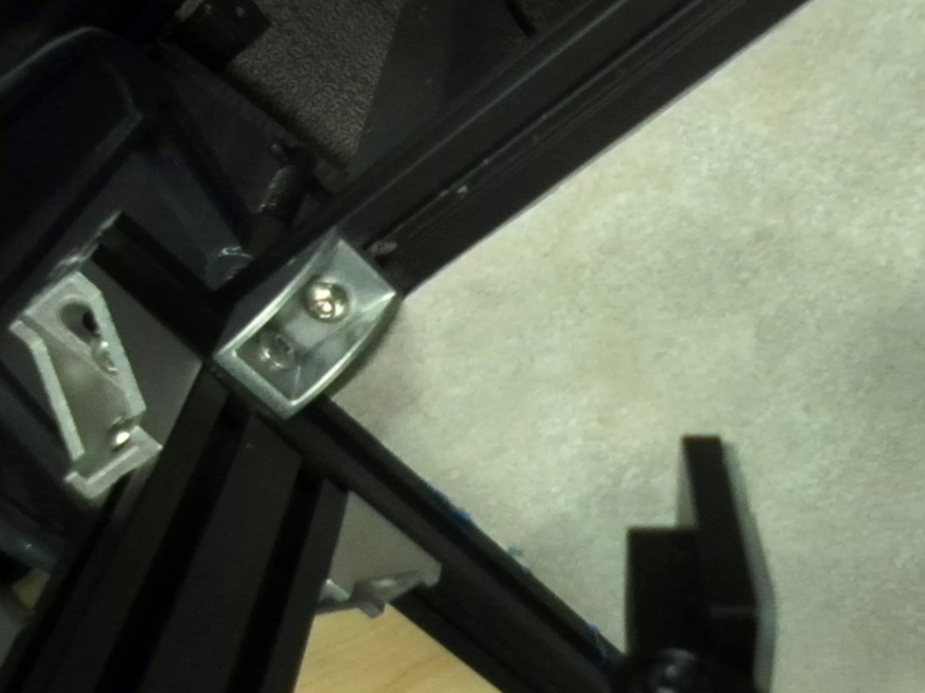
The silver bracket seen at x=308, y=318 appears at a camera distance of 226 mm.
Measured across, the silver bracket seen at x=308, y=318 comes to 23 mm.
